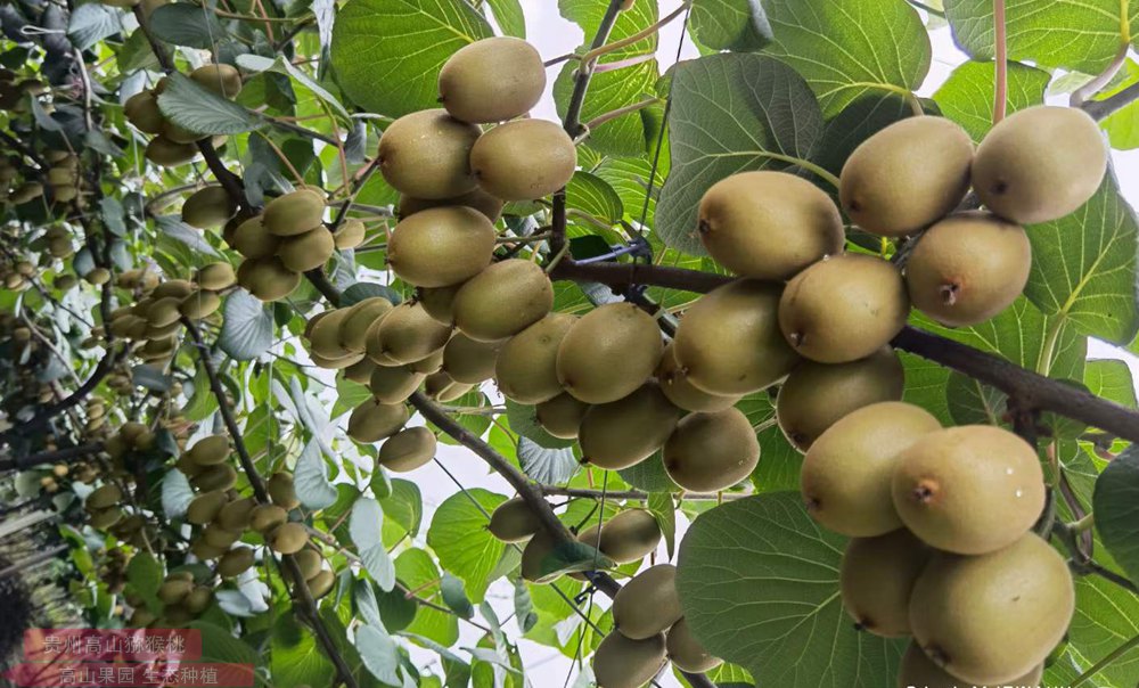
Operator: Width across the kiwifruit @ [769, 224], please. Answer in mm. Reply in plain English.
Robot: Measured across, the kiwifruit @ [769, 224] comes to 49mm.
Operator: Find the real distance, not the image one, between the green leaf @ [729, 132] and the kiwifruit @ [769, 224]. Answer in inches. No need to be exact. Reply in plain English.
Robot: Going straight from the green leaf @ [729, 132] to the kiwifruit @ [769, 224] covers 5in.
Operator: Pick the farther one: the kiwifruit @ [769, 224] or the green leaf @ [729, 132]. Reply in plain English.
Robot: Seen from the camera, of the kiwifruit @ [769, 224] and the green leaf @ [729, 132] the further one is the green leaf.
